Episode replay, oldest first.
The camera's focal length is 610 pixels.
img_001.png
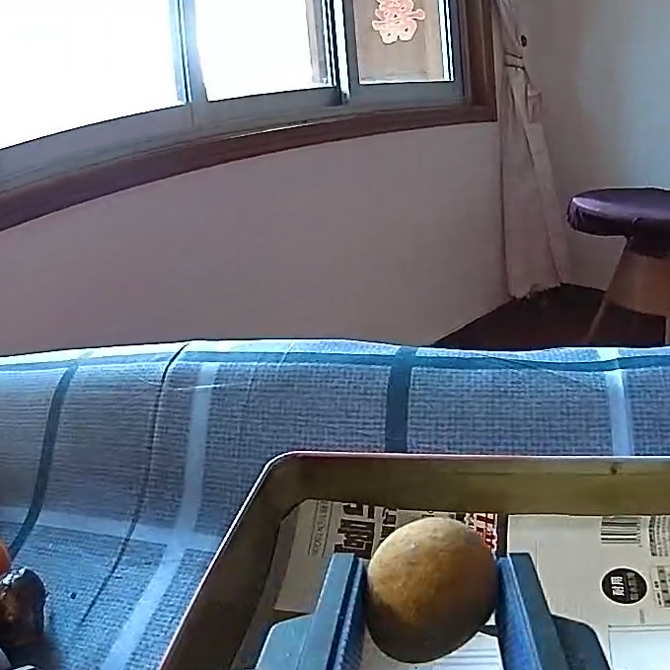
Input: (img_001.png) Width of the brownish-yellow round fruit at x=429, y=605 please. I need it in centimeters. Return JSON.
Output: {"answer_cm": 2.5}
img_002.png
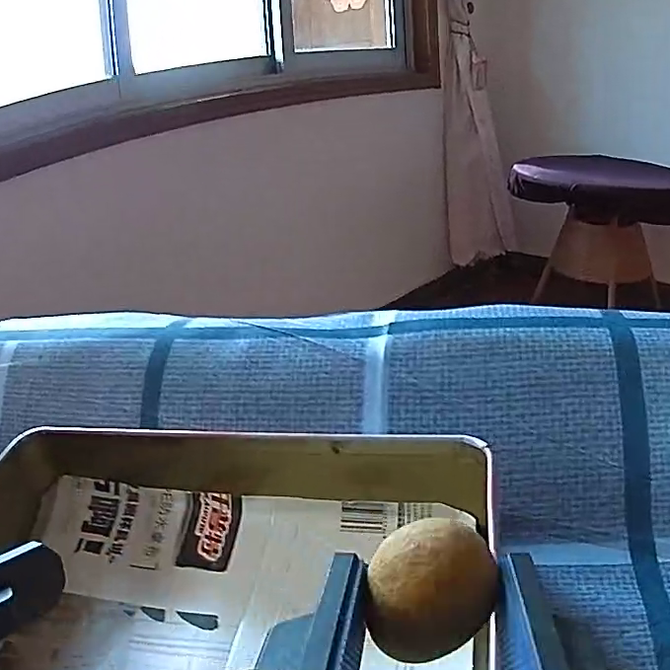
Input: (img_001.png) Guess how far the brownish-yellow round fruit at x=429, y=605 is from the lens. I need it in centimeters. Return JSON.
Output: {"answer_cm": 10.7}
